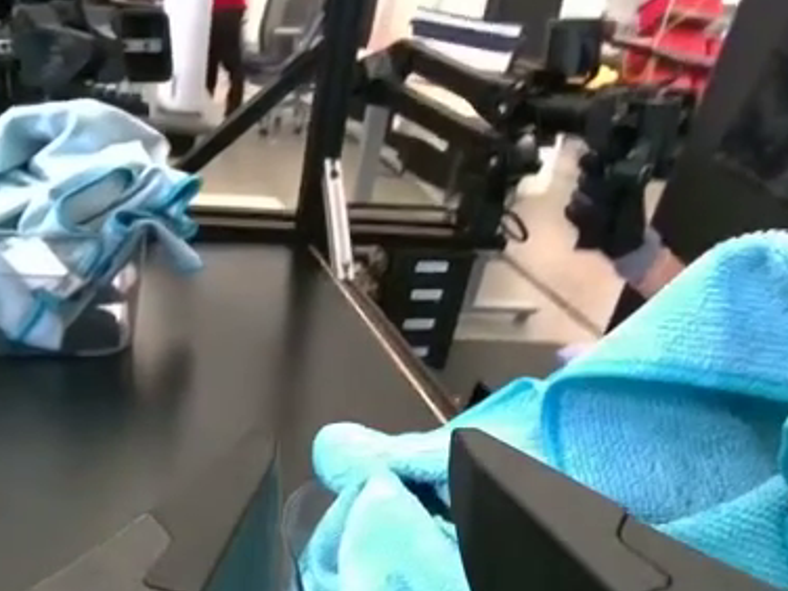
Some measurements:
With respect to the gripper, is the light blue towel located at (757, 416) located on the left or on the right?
Right
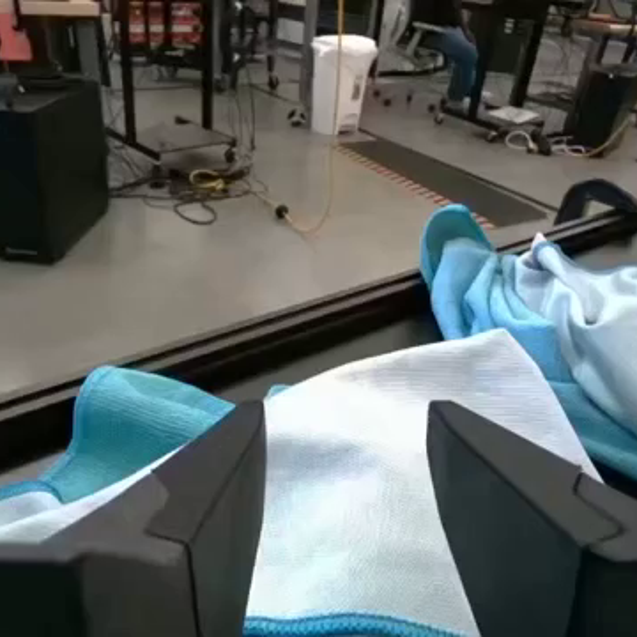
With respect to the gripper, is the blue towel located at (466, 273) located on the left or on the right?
Right
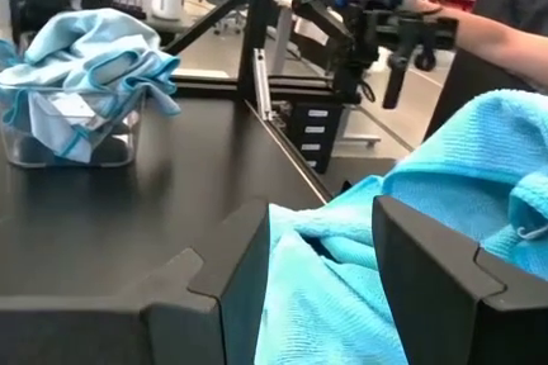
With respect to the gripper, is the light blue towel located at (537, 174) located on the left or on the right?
Right
